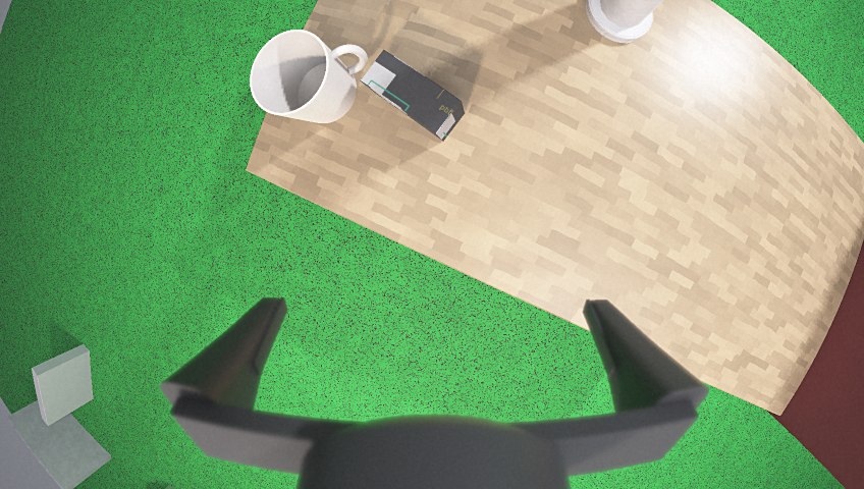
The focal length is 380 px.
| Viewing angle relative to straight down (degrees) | 12 |
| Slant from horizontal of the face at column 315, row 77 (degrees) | 0 |
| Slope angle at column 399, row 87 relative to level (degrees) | 0 |
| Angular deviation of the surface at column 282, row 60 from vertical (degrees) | 3 |
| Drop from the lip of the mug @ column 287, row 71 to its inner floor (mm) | 105 |
